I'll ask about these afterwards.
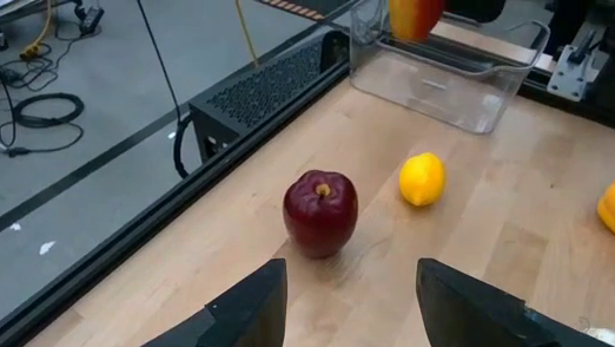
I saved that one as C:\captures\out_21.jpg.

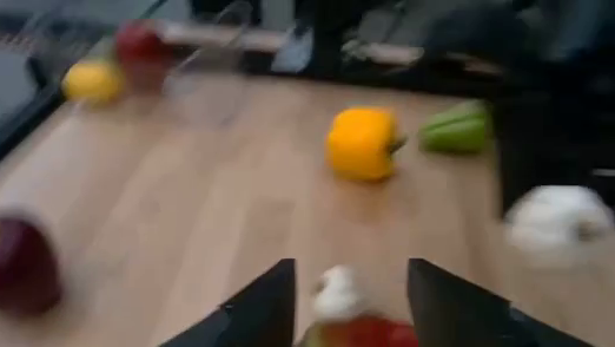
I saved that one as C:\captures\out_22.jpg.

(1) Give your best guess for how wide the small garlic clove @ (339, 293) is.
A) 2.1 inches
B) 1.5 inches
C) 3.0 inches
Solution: B) 1.5 inches
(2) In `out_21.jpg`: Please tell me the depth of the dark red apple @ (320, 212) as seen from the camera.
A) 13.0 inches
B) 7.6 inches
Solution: A) 13.0 inches
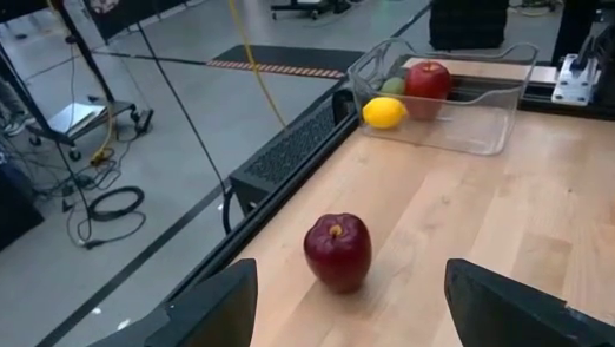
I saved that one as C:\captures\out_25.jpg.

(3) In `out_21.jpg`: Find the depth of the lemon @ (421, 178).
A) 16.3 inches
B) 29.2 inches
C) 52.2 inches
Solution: A) 16.3 inches
